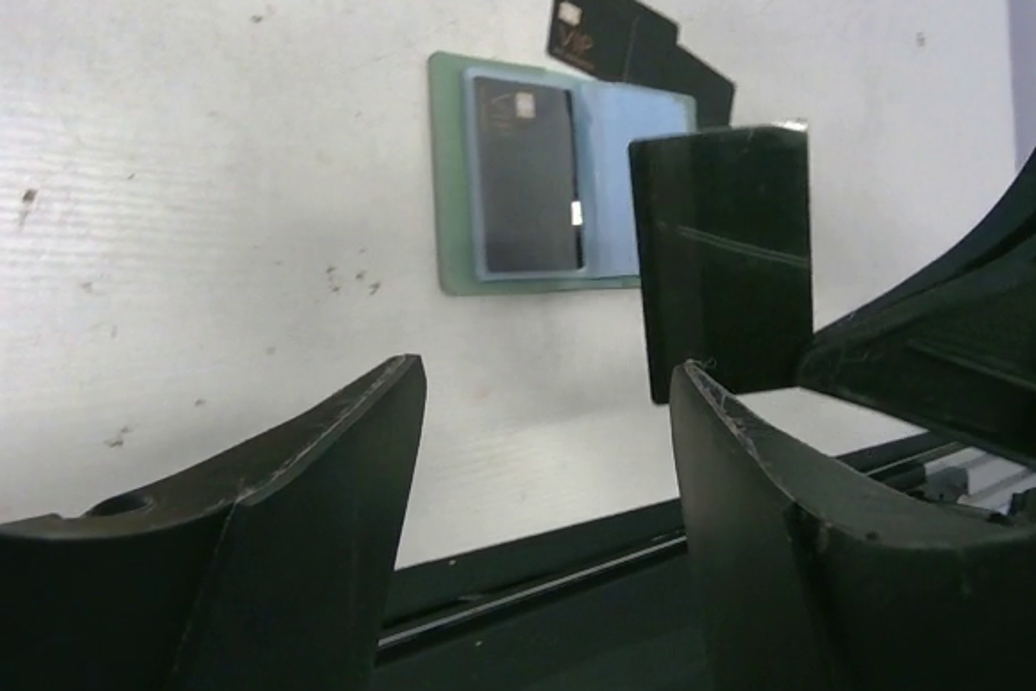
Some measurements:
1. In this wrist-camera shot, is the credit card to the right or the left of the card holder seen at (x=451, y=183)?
right
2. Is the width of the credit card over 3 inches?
no
